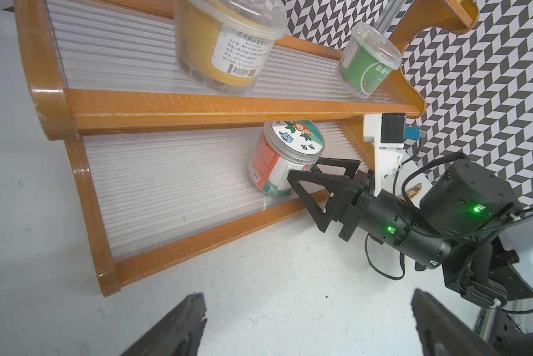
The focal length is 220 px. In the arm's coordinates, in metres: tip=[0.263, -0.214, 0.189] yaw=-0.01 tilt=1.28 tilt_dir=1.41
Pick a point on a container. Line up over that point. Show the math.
Container: pixel (231, 14)
Where the gripper would land: (210, 354)
Gap right in the image ~ -0.066 m (as if seen from straight overhead; perspective puts the point's pixel right of the landing spot)
Gap up in the image ~ 0.130 m
Image right, in the arm's axes = (cos(yaw), sin(yaw)) = (cos(-0.01), sin(-0.01)) = (1.000, -0.010)
Image up, in the arm's axes = (-sin(yaw), cos(yaw)) = (0.010, 1.000)
Move = gap right * image right + gap up * image up = -0.066 * (1.000, -0.010) + 0.130 * (0.010, 1.000) = (-0.065, 0.131) m
New position = tip + move = (0.263, -0.214) + (-0.065, 0.131) = (0.198, -0.083) m
Distance to move = sqrt((-0.065)**2 + 0.131**2) = 0.146 m
Lined up before moving (within 0.02 m)? 0.146 >= 0.02, so no
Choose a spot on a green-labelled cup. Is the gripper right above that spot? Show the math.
Green-labelled cup: pixel (371, 57)
Where the gripper would land: (210, 354)
Gap right in the image ~ 0.087 m
Gap up in the image ~ 0.260 m
Image right, in the arm's axes = (cos(yaw), sin(yaw)) = (cos(-0.01), sin(-0.01)) = (1.000, -0.010)
Image up, in the arm's axes = (-sin(yaw), cos(yaw)) = (0.010, 1.000)
Move = gap right * image right + gap up * image up = 0.087 * (1.000, -0.010) + 0.260 * (0.010, 1.000) = (0.090, 0.259) m
New position = tip + move = (0.263, -0.214) + (0.090, 0.259) = (0.353, 0.045) m
Distance to move = sqrt(0.090**2 + 0.259**2) = 0.274 m
Lined up (within 0.02 m)? 0.274 >= 0.02, so no
